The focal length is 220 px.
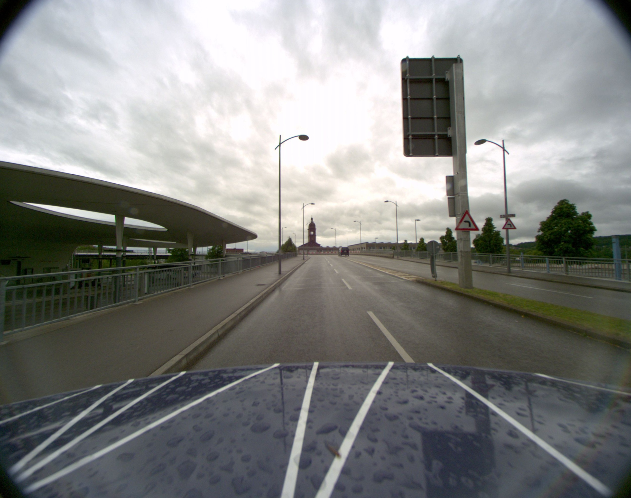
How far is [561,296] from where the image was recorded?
26.5ft

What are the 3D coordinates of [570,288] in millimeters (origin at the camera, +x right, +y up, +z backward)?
(11328, -1662, -9870)

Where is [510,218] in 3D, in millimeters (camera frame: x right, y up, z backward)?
(12176, 2077, -13921)

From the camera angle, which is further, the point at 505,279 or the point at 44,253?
the point at 44,253

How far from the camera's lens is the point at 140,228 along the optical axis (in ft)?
89.4

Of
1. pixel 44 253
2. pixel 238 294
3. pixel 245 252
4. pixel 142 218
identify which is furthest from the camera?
pixel 245 252

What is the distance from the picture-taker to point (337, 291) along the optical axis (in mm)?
8635

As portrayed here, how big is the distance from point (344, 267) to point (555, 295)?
13.0 m

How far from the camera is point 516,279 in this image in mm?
12584

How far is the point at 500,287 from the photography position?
32.9 ft

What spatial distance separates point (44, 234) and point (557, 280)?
1879 inches

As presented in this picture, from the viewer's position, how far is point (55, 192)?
11948mm

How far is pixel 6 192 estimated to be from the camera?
11344 mm

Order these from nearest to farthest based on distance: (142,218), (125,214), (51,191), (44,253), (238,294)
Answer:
(238,294) → (51,191) → (125,214) → (142,218) → (44,253)

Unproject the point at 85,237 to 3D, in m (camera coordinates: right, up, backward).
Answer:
(-31.15, 1.92, -29.80)

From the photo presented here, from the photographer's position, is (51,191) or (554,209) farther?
(554,209)

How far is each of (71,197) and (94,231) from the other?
16700 mm

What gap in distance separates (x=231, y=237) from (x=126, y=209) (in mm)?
17059

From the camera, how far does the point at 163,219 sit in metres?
18.4

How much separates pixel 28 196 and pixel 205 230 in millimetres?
13421

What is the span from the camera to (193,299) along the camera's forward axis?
7.00m

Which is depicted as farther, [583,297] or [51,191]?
[51,191]

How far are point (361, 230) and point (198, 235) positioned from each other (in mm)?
39445
